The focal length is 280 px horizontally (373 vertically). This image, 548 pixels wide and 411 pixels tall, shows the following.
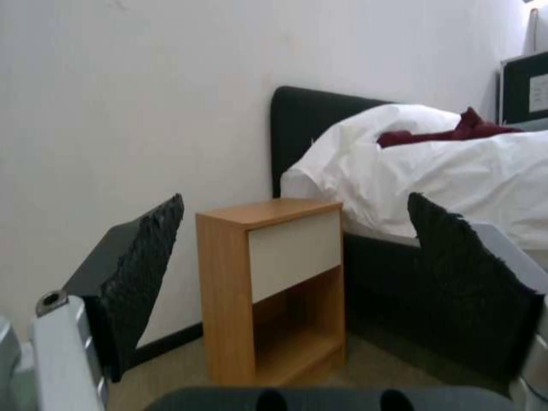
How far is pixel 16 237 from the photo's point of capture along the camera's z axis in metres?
0.843

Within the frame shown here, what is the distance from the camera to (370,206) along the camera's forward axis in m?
0.919

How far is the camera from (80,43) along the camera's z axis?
0.917 m

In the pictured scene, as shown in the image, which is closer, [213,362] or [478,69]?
[213,362]

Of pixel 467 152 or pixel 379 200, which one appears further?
pixel 379 200

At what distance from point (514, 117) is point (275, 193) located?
331.3 centimetres

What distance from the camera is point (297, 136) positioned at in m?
1.442

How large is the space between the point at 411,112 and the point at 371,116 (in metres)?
0.193

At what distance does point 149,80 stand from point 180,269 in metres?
0.575

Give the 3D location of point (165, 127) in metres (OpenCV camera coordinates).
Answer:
(-0.438, -0.234, 1.096)

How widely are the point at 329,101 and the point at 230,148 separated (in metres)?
0.626

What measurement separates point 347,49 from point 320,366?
1408 millimetres

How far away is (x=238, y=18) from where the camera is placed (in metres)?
1.260

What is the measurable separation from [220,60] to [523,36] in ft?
15.647

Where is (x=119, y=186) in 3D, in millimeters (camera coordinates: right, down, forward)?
(-572, -54, 1009)

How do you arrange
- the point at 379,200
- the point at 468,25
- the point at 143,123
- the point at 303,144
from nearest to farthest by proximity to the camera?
1. the point at 379,200
2. the point at 143,123
3. the point at 303,144
4. the point at 468,25

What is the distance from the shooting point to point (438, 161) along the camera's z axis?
786mm

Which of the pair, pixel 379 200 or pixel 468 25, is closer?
pixel 379 200

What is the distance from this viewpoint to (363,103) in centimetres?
173.0

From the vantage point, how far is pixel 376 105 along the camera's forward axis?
1823mm

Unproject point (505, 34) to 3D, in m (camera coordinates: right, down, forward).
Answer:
(2.881, -1.615, 3.461)

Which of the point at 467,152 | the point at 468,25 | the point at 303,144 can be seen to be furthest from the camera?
the point at 468,25

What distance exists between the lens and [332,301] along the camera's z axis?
38.95 inches
